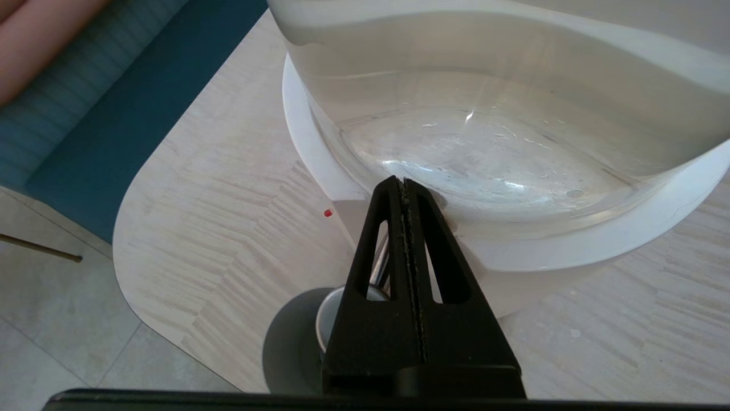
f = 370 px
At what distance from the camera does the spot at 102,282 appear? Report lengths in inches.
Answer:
54.2
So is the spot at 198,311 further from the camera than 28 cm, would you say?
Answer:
Yes
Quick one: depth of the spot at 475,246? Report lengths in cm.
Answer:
13.6
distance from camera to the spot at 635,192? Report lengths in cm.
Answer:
14.0
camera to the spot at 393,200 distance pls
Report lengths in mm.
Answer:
115
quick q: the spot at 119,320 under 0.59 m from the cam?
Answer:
No
